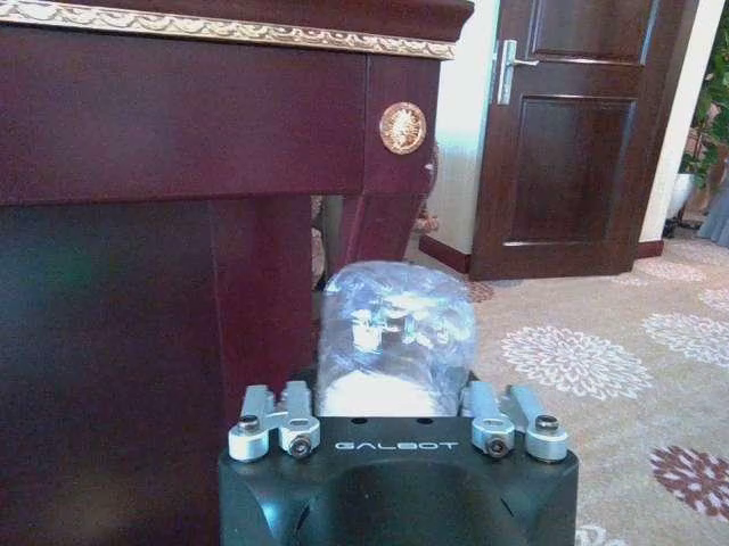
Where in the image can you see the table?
[183, 126]

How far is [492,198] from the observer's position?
5.682 feet
